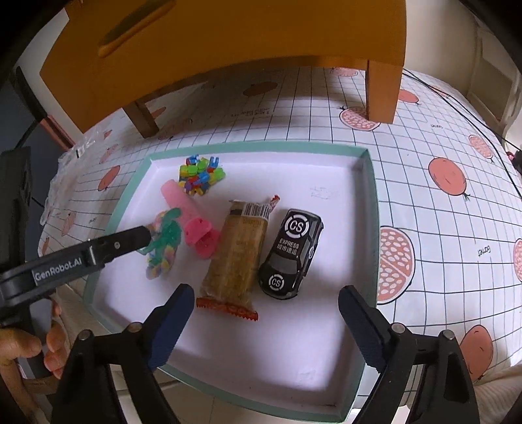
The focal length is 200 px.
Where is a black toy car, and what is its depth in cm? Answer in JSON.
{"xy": [285, 267], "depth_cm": 14.3}
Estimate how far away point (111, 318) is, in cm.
17.8
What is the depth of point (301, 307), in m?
0.150
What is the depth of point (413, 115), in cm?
22.7
